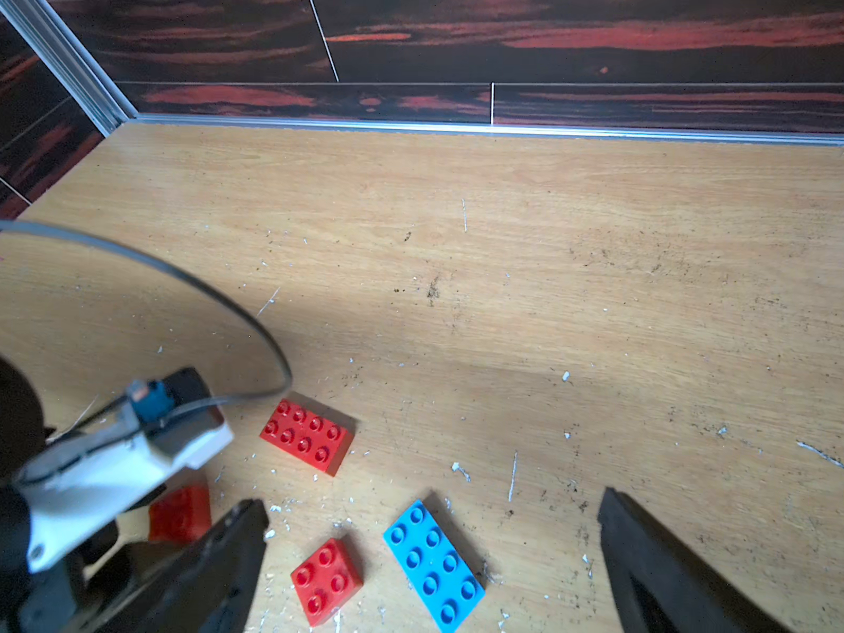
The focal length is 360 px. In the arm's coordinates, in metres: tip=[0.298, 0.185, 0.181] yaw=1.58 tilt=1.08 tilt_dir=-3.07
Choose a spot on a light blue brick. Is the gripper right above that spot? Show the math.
Light blue brick: pixel (432, 563)
Spot straight below the gripper: (452, 554)
Error right in the picture ≈ -0.013 m
Error up in the picture ≈ -0.004 m
Picture right, in the arm's axes = (cos(yaw), sin(yaw)) = (cos(1.58), sin(1.58)) = (-0.009, 1.000)
Picture up, in the arm's axes = (-sin(yaw), cos(yaw)) = (-1.000, -0.009)
Move = error right * picture right + error up * picture up = -0.013 * (-0.009, 1.000) + (-0.004) * (-1.000, -0.009) = (0.004, -0.013) m
Target = tip + move = (0.298, 0.185) + (0.004, -0.013) = (0.302, 0.172) m
Distance to move = sqrt(0.004^2 + (-0.013)^2) = 0.014 m
Lined up (within 0.02 m)? 0.014 < 0.02, so yes
